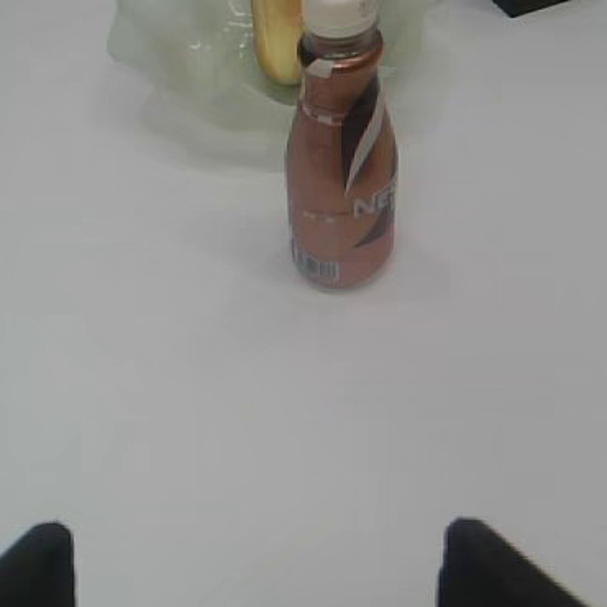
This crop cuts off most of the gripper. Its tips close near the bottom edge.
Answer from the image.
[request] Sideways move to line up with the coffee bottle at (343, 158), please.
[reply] Right 46 mm
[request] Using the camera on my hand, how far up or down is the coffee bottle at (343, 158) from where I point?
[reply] Up 27 mm
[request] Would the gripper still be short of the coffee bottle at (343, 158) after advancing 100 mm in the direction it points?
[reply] Yes
